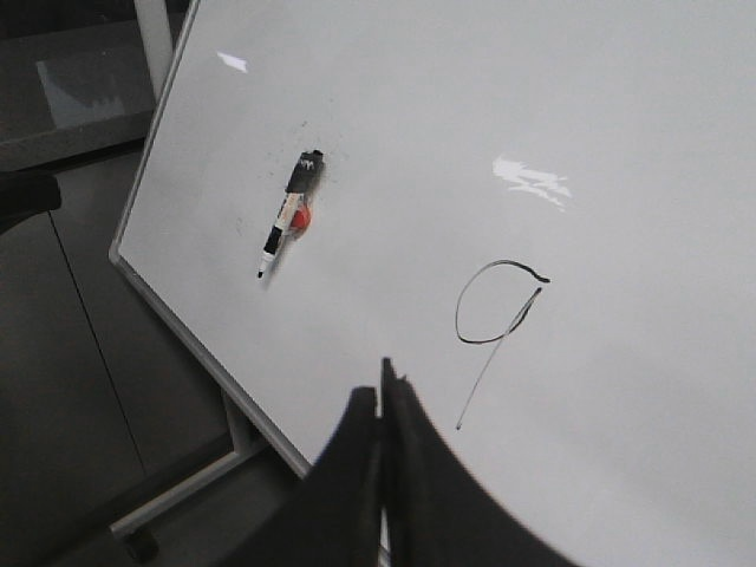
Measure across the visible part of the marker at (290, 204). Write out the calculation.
Physical size: about 14.7 cm
Edges: (257, 275), (316, 150)
Size in the image = sqrt((316 - 257)^2 + (275 - 150)^2) = 138 px
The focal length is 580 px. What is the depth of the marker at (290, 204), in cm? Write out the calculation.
Distance from the camera = focal length * physical size / size in the image = 580 * 14.7 / 138 = 61.8 cm
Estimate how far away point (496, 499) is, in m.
0.426
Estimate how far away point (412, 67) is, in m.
0.508
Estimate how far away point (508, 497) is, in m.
0.420
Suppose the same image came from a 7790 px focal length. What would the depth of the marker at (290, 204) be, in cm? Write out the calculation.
Distance from the camera = focal length * physical size / size in the image = 7790 * 14.7 / 138 = 829.8 cm
